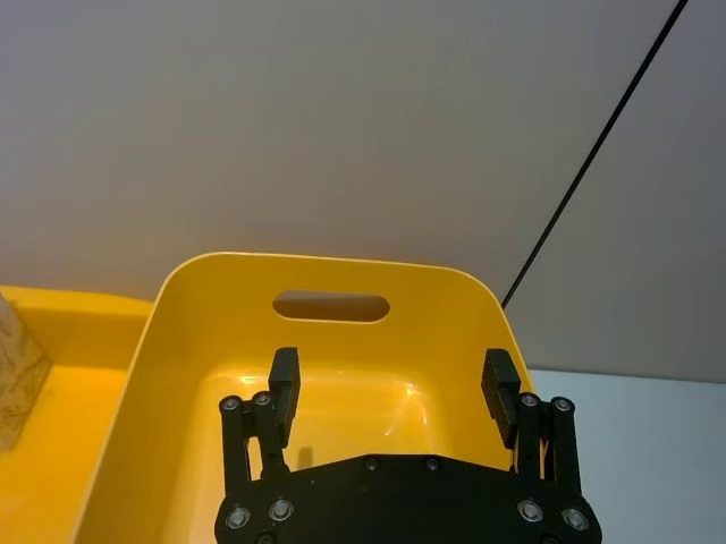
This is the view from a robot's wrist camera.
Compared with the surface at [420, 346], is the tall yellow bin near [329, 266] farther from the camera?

Nope

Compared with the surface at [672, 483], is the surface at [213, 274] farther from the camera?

Nope

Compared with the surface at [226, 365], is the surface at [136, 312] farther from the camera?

Nope

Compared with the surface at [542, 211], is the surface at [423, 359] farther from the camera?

Yep

